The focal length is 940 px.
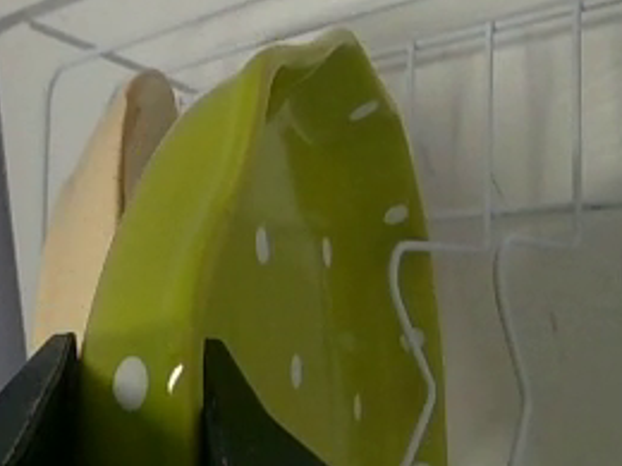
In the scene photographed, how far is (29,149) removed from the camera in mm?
540

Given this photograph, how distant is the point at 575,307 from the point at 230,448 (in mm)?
235

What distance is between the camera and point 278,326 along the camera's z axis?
0.698 feet

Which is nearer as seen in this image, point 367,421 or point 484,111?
point 367,421

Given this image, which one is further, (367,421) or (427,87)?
(427,87)

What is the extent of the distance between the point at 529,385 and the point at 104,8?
307mm

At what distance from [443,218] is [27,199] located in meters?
0.288

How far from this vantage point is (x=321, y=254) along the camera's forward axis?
24.1cm

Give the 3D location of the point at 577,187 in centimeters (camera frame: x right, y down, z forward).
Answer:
(8.3, -1.4, 31.1)

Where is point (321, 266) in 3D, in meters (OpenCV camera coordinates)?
(0.002, 0.009, 0.242)

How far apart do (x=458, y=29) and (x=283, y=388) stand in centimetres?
18.5

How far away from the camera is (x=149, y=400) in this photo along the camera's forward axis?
116 mm

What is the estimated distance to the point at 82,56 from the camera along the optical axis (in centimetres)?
50.8

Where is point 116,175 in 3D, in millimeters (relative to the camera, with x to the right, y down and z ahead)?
(-51, -15, 242)

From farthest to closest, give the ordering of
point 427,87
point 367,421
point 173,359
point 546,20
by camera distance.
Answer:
point 427,87 > point 546,20 > point 367,421 > point 173,359

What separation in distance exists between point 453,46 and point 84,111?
0.233 metres

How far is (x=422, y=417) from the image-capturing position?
0.258 m

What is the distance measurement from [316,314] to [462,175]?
12.6 cm

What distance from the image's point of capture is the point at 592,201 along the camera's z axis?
1.027ft

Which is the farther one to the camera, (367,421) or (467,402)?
(467,402)

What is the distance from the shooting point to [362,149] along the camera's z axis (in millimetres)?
242

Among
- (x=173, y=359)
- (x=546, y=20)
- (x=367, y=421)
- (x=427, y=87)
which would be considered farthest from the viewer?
(x=427, y=87)

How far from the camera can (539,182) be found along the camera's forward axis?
12.81 inches
